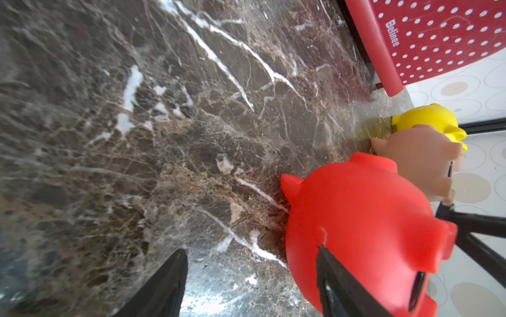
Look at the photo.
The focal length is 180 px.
My fingers need to get to the red rounded plastic piggy bank located at [361, 211]. Left or right, up or down, forward or back, by how much each? [cm] Tell me briefly.
6.7 centimeters right, 1.2 centimeters up and 2.0 centimeters forward to get there.
